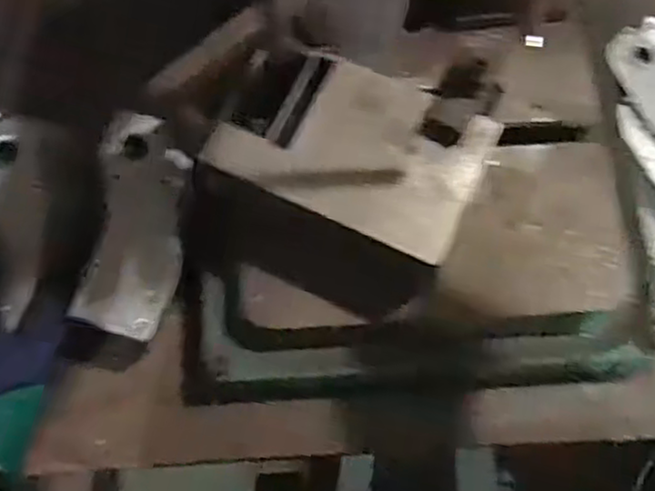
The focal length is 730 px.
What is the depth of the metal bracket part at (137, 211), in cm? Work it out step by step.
Opposite edges: (159, 118), (116, 334)
Physical span ~ 17.8 cm
Span in the image = sqrt((159 - 116)**2 + (334 - 118)**2) = 220 px
Depth = focal length * physical span / span in the image = 730 * 17.8 / 220 = 59.1 cm
